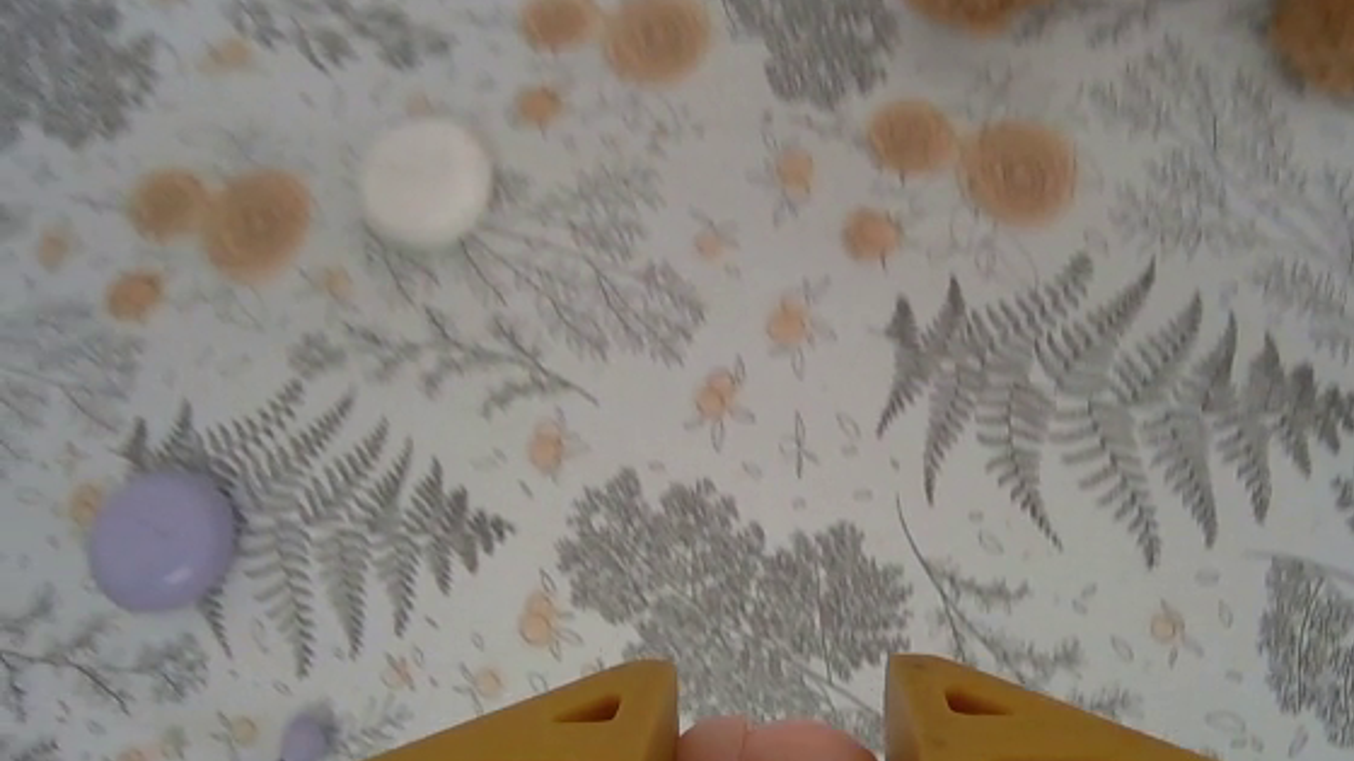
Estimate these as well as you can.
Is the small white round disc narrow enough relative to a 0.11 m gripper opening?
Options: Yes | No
Yes
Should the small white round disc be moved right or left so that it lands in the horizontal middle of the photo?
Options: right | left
right
